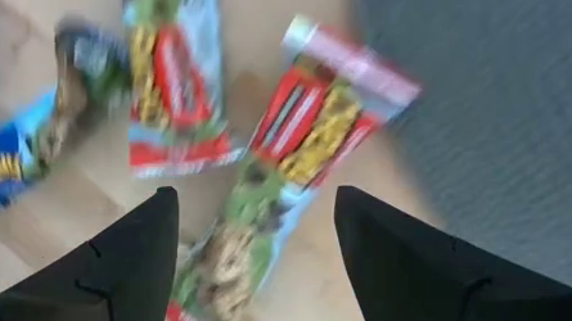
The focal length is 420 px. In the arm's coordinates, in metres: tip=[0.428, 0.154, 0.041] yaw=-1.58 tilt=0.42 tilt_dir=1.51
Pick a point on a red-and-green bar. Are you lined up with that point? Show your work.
Red-and-green bar: pixel (301, 129)
Where the gripper would land: (294, 171)
Offset right in the picture ≈ 0.001 m
Offset up in the picture ≈ 0.013 m
Picture right, in the arm's axes = (cos(yaw), sin(yaw)) = (cos(-1.58), sin(-1.58)) = (-0.009, -1.000)
Picture up, in the arm's axes = (-sin(yaw), cos(yaw)) = (1.000, -0.009)
Move = offset right × picture right + offset up × picture up = 0.001 × (-0.009, -1.000) + 0.013 × (1.000, -0.009) = (0.013, -0.001) m
New position = tip + move = (0.428, 0.154) + (0.013, -0.001) = (0.441, 0.153) m
Distance to move = √(0.013² + (-0.001)²) = 0.013 m
Lined up (within 0.02 m)? 0.013 < 0.02, so yes
